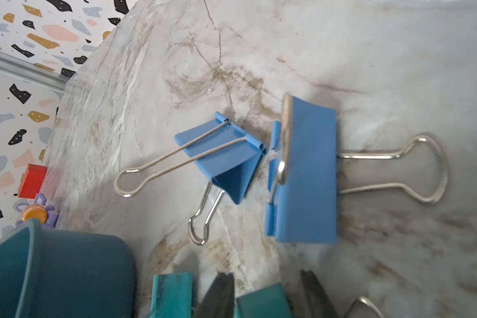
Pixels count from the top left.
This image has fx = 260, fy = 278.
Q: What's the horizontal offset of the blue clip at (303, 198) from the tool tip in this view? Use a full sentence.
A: The lateral offset of the blue clip at (303, 198) from the gripper fingertips is 1.3 centimetres to the right.
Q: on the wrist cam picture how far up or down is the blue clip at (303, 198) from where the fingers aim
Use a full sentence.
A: The up/down move of the end effector in its own frame that lines it up with the blue clip at (303, 198) is 2.8 centimetres up.
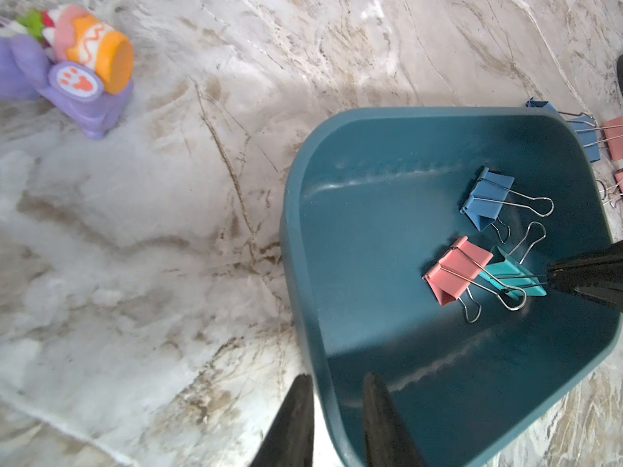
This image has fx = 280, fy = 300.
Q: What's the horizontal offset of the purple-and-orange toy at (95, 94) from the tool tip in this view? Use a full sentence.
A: The lateral offset of the purple-and-orange toy at (95, 94) from the gripper fingertips is 9.9 centimetres to the left.
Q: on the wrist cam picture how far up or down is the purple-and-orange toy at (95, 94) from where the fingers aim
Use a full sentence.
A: The up/down move of the end effector in its own frame that lines it up with the purple-and-orange toy at (95, 94) is 8.3 centimetres up.
